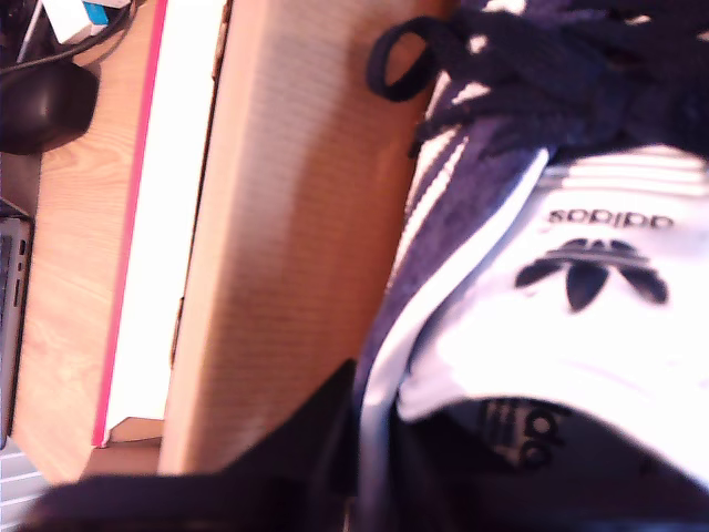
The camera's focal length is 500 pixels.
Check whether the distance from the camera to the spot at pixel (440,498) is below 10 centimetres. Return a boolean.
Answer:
true
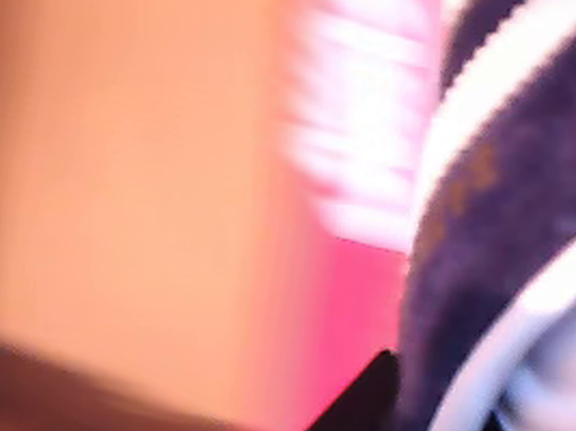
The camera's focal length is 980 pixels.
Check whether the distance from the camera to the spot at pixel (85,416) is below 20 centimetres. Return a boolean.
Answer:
false
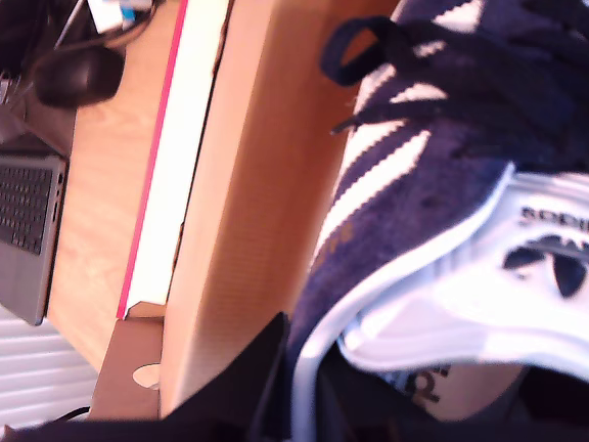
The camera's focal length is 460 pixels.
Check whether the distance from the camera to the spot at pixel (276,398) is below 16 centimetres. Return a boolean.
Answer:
true
